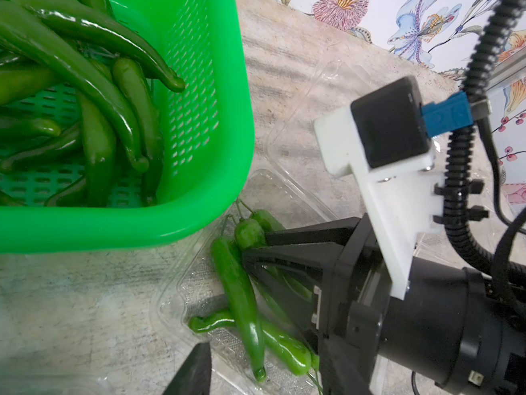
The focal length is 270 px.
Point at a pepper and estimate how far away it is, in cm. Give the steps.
Location: (70, 17)
Edge pixels: (93, 43), (107, 15)
Span in the image = sqrt((107 - 93)**2 + (43 - 15)**2) = 31 px
True span ~ 1.8 cm
Distance from the camera = focal length * true span / span in the image = 270 * 1.8 / 31 = 15.7 cm
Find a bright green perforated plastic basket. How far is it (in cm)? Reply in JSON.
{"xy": [177, 6], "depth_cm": 22.7}
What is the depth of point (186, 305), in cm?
20.1
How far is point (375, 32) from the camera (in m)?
0.470
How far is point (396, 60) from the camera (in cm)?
52.2
